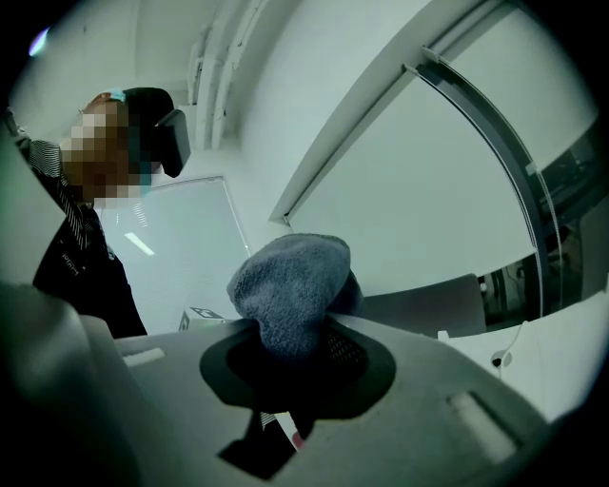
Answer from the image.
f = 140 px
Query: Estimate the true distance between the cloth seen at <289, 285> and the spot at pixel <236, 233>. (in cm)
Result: 106cm
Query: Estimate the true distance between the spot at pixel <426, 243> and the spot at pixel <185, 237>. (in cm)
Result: 137cm
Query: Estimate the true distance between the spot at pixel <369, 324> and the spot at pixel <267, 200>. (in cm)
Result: 109cm
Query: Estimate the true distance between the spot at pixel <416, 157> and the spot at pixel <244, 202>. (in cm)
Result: 116cm
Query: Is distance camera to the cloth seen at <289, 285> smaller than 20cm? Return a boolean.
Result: True
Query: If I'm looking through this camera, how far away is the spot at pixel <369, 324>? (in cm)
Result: 7cm
